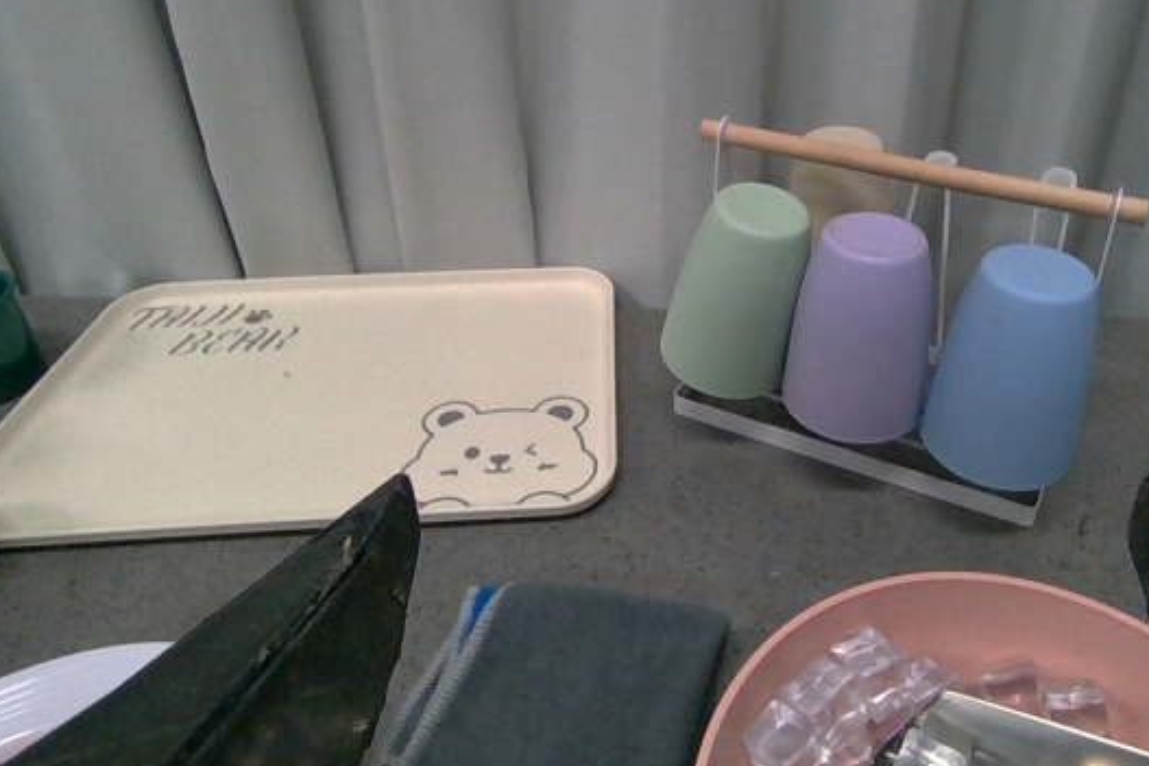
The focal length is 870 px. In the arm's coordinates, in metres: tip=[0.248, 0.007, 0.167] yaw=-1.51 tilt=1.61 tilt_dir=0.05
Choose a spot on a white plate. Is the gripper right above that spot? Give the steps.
White plate: at (33, 701)
Going straight down, the gripper lands: below the picture
Offset right in the picture ≈ -0.285 m
Offset up in the picture ≈ 0.164 m
Picture right, in the arm's axes = (cos(yaw), sin(yaw)) = (cos(-1.51), sin(-1.51)) = (0.061, -0.998)
Picture up, in the arm's axes = (-sin(yaw), cos(yaw)) = (0.998, 0.061)
Move = offset right × picture right + offset up × picture up = -0.285 × (0.061, -0.998) + 0.164 × (0.998, 0.061) = (0.146, 0.294) m
New position = tip + move = (0.248, 0.007) + (0.146, 0.294) = (0.394, 0.301) m
Length of the move = √(0.146² + 0.294²) = 0.328 m
Lined up (within 0.02 m)? 0.328 ≥ 0.02, so no
